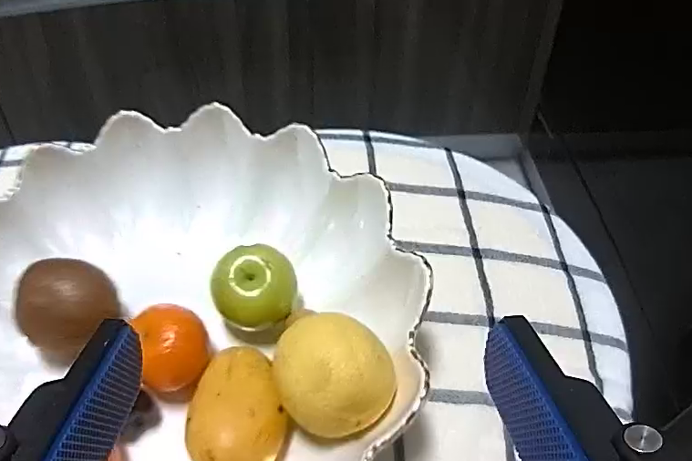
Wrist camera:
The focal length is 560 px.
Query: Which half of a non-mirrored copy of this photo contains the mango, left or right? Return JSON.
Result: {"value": "left"}
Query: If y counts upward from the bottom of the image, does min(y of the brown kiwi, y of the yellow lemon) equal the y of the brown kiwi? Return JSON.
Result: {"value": "no"}
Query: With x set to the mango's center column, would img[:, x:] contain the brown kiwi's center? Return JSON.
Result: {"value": "no"}
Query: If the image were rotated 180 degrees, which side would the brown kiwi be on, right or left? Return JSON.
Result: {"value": "right"}
